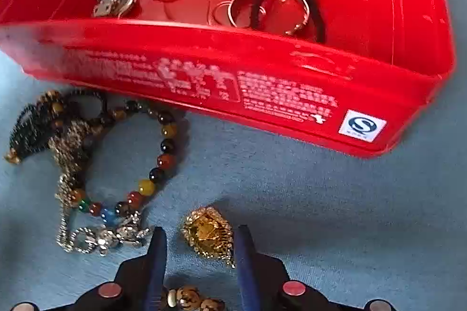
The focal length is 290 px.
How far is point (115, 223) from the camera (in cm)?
13.2
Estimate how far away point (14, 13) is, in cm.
15.4
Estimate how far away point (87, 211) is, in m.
0.14
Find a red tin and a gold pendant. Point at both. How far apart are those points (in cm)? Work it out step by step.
Red tin: at (294, 84), depth ≈ 8.7 cm
Gold pendant: at (206, 233), depth ≈ 11.9 cm
Gap in the image plane ≈ 6.1 cm
Depth gap = 11.9 - 8.7 = 3.2 cm
Straight-line distance = √(gap in the image plane² + depth gap²) = √(6.1² + 3.2²) = 6.9 cm
